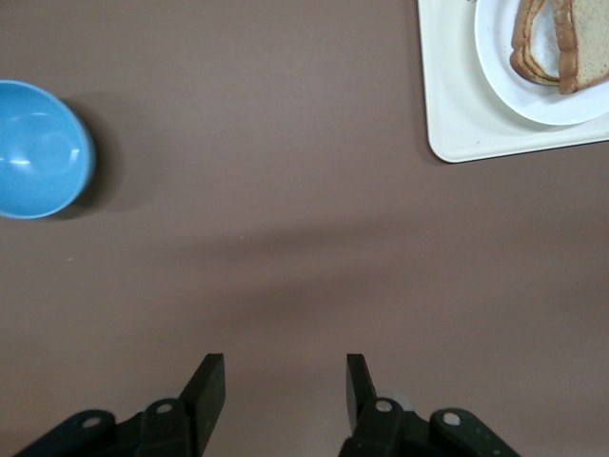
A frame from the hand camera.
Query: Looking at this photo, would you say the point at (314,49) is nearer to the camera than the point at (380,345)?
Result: yes
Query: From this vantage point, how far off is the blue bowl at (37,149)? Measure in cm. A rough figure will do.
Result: 40 centimetres, roughly.
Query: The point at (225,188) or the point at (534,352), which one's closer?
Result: The point at (225,188) is closer to the camera.
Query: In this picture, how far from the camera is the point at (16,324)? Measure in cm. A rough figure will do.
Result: About 45 centimetres from the camera.
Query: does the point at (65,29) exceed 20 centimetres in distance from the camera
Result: yes
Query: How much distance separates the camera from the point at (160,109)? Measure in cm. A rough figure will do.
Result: The depth is 42 centimetres.
